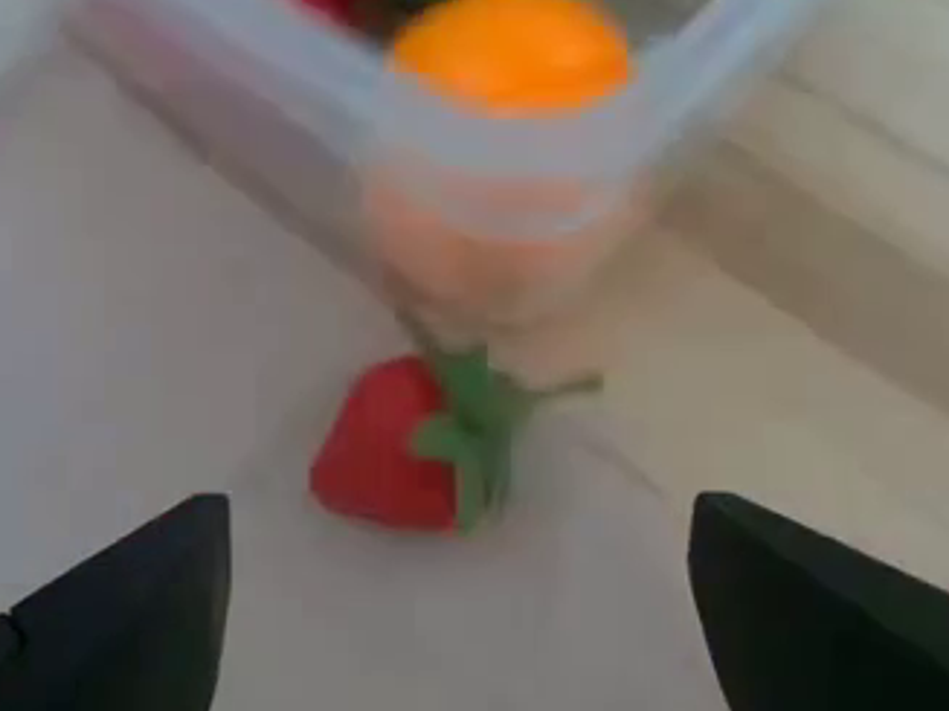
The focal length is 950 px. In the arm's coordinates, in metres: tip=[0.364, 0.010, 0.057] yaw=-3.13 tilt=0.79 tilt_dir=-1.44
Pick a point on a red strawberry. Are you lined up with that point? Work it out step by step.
Red strawberry: at (410, 457)
Spot straight below the gripper: (491, 625)
Gap right in the picture ~ -0.012 m
Gap up in the picture ~ 0.026 m
Picture right, in the arm's axes = (cos(yaw), sin(yaw)) = (cos(-3.13), sin(-3.13)) = (-1.000, -0.012)
Picture up, in the arm's axes = (-sin(yaw), cos(yaw)) = (0.012, -1.000)
Move = gap right * picture right + gap up * picture up = -0.012 * (-1.000, -0.012) + 0.026 * (0.012, -1.000) = (0.012, -0.026) m
New position = tip + move = (0.364, 0.010) + (0.012, -0.026) = (0.376, -0.016) m
Distance to move = sqrt(0.012**2 + (-0.026)**2) = 0.029 m
Lined up (within 0.02 m)? 0.029 >= 0.02, so no
